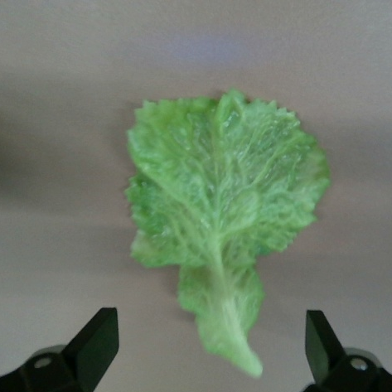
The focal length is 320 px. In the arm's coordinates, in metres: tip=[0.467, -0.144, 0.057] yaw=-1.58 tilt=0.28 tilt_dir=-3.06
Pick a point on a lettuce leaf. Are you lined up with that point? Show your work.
Lettuce leaf: at (226, 215)
Going straight down, the gripper lands at: (215, 284)
Gap right in the image: about 0.007 m
Gap up in the image: about 0.041 m
Image right, in the arm's axes = (cos(yaw), sin(yaw)) = (cos(-1.58), sin(-1.58)) = (-0.009, -1.000)
Image up, in the arm's axes = (-sin(yaw), cos(yaw)) = (1.000, -0.009)
Move = gap right * image right + gap up * image up = 0.007 * (-0.009, -1.000) + 0.041 * (1.000, -0.009) = (0.041, -0.007) m
Goal = tip + move = (0.467, -0.144) + (0.041, -0.007) = (0.508, -0.151) m
Length of the move = sqrt(0.041^2 + (-0.007)^2) = 0.042 m
Lined up (within 0.02 m)? 0.042 >= 0.02, so no
